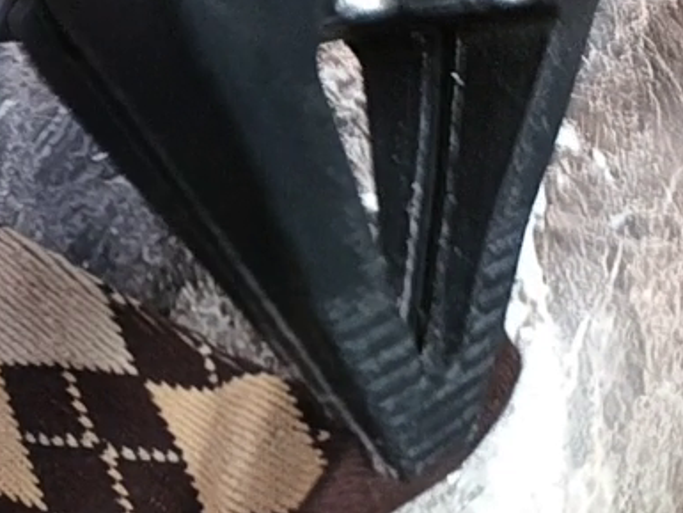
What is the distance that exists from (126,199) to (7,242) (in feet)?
0.117

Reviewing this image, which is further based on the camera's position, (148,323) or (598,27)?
(598,27)

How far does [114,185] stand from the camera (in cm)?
15.7

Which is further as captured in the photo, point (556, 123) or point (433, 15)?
point (556, 123)

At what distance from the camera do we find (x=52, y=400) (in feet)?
0.392

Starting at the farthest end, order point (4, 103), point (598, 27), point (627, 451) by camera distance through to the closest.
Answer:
1. point (598, 27)
2. point (4, 103)
3. point (627, 451)

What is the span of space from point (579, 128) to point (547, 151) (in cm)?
12.6

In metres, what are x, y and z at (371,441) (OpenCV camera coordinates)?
(0.004, 0.024, 0.078)

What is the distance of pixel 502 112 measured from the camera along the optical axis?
2.82 inches

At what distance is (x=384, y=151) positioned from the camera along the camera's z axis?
3.25 inches

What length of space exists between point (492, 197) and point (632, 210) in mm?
125

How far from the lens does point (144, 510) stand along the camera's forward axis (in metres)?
0.112

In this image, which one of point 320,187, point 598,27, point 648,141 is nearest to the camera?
point 320,187

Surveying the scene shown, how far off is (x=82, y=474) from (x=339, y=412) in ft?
0.229

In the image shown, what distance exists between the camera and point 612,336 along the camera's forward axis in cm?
15.6

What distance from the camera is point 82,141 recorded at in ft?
0.533

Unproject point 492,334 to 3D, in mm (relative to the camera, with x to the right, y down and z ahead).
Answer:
(21, 11, 83)

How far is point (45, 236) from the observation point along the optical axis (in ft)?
0.484

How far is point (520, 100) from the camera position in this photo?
0.233ft

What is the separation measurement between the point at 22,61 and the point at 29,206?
0.060m

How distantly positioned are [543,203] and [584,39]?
105 mm

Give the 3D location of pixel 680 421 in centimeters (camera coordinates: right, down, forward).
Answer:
(9.5, 4.3, 14.8)

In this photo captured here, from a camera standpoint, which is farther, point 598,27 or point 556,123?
point 598,27
